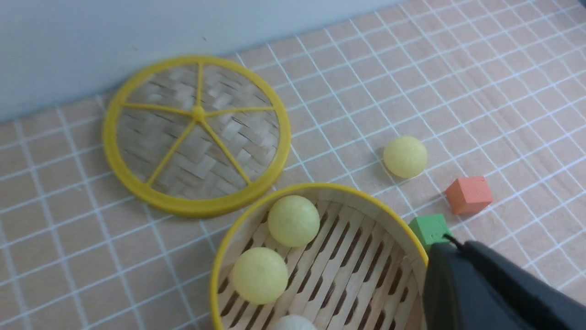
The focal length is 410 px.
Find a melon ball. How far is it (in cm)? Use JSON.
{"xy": [294, 216], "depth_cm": 41.8}
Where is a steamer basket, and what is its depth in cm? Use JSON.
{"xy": [198, 132], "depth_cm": 47.6}
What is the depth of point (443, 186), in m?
0.532
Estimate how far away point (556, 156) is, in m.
0.582
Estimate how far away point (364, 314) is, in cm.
42.2
